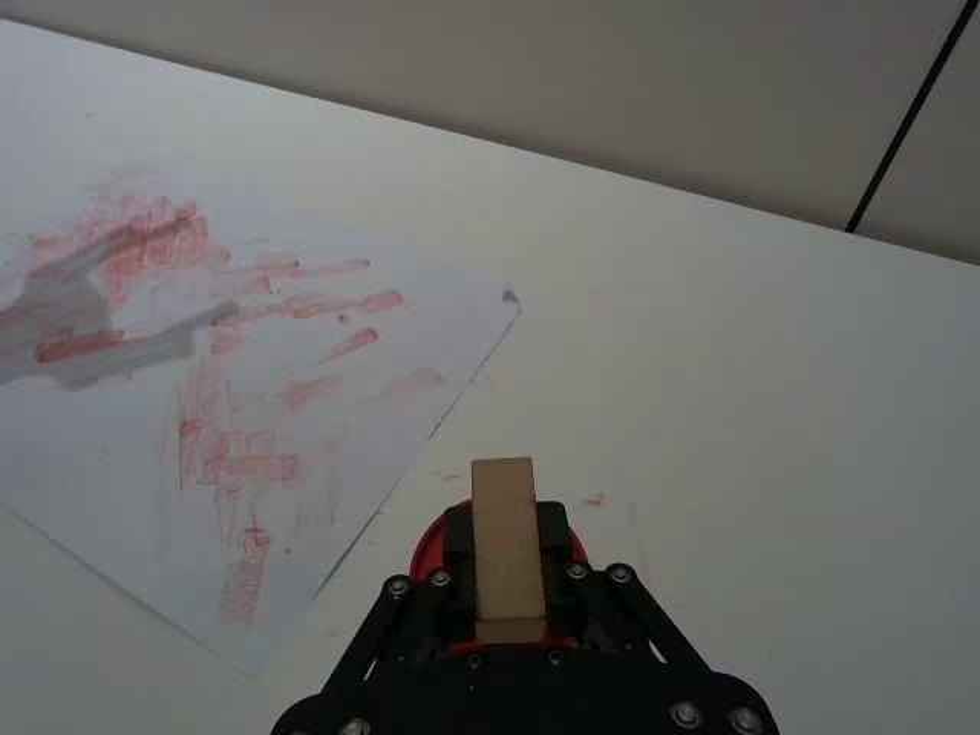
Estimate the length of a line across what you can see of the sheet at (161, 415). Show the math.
Real size ≈ 21.6 cm
Opposite edges: (67, 549), (306, 212)
Apparent size = √((306 − 67)² + (549 − 212)²) = 413 px
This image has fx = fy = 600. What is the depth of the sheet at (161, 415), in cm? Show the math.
Distance from the camera = focal length × real size ÷ apparent size = 600 × 21.6 ÷ 413 = 31.4 cm
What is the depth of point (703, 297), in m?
0.323
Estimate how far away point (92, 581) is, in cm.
23.3
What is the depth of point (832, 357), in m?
0.298
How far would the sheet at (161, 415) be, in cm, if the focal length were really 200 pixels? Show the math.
Distance from the camera = focal length × real size ÷ apparent size = 200 × 21.6 ÷ 413 = 10.5 cm
